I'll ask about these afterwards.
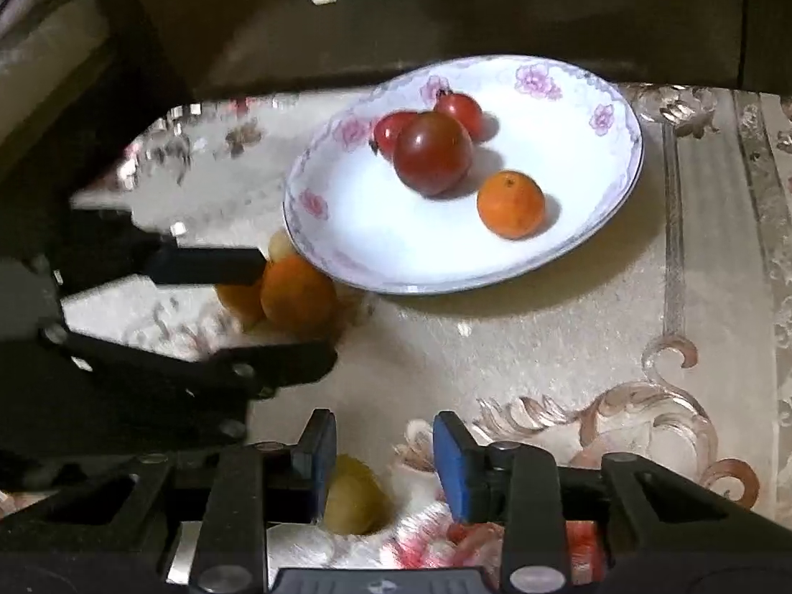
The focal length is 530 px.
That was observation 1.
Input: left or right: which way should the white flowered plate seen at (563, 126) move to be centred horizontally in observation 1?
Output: left
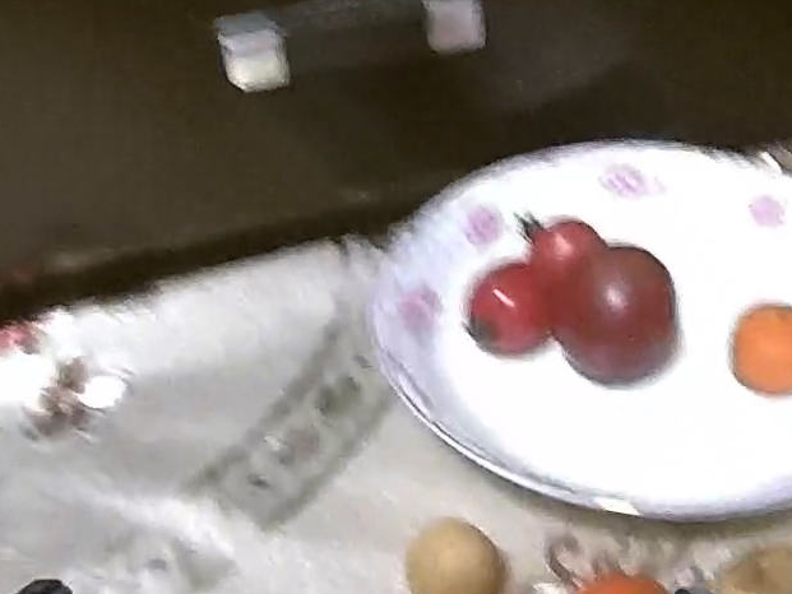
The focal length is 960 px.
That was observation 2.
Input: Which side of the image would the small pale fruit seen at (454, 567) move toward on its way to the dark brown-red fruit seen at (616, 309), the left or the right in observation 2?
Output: right
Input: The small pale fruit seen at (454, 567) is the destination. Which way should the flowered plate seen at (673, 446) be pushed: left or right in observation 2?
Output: left
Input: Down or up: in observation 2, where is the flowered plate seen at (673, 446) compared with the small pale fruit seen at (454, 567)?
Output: up
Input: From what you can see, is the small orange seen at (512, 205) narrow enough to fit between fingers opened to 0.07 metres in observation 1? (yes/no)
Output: yes
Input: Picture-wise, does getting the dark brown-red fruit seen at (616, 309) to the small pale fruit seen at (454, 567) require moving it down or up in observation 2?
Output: down
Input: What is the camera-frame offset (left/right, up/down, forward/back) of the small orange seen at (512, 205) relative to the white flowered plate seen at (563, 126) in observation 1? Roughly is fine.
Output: left: 0.04 metres / down: 0.05 metres / back: 0.04 metres
